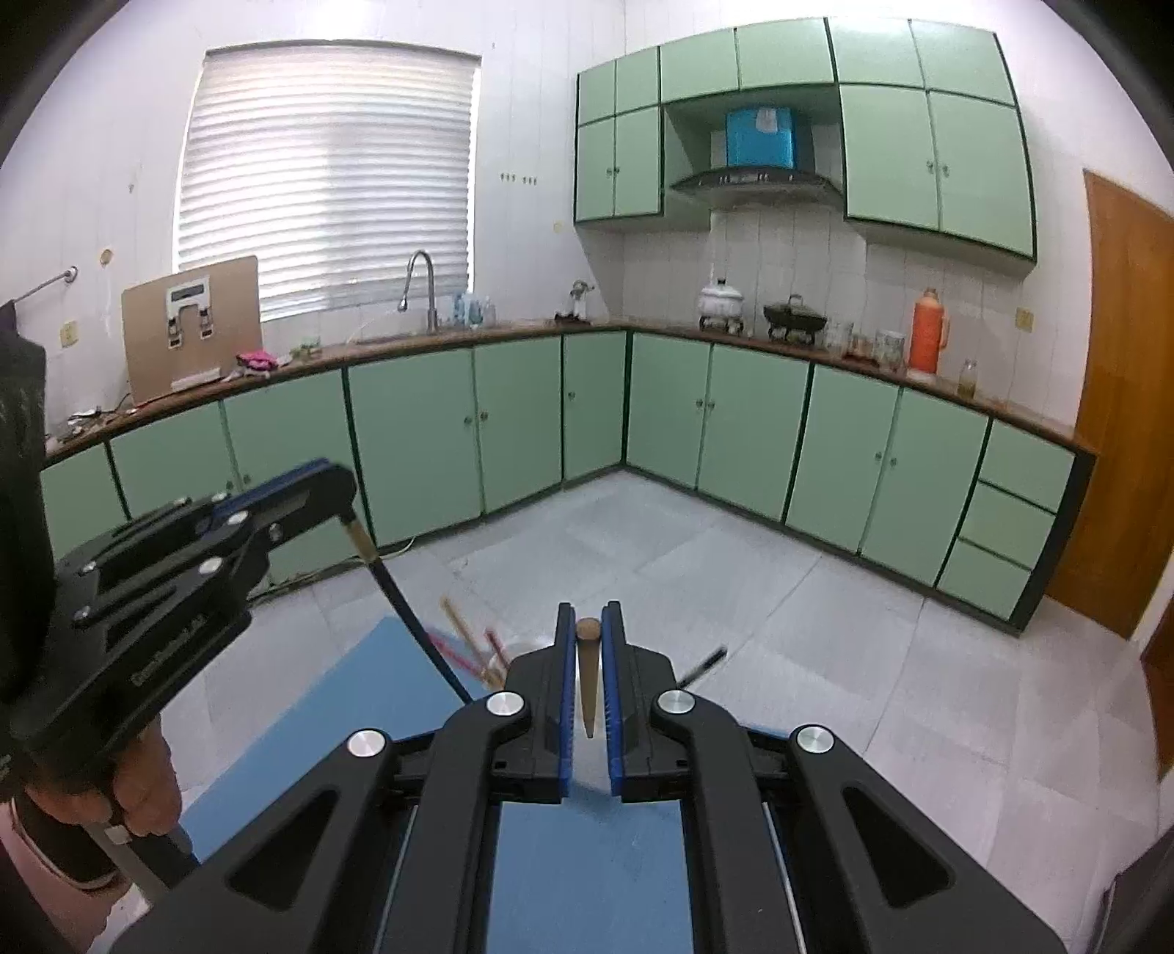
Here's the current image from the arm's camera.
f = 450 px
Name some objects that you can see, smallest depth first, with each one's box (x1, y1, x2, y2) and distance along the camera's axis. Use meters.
1. orange thermos: [908, 288, 949, 379]; 1.175 m
2. glass jar: [873, 331, 906, 372]; 1.334 m
3. glass jar: [823, 321, 853, 359]; 1.473 m
4. glass jar: [849, 332, 874, 361]; 1.474 m
5. black range hood: [671, 165, 844, 211]; 1.584 m
6. white pot: [697, 279, 743, 319]; 1.905 m

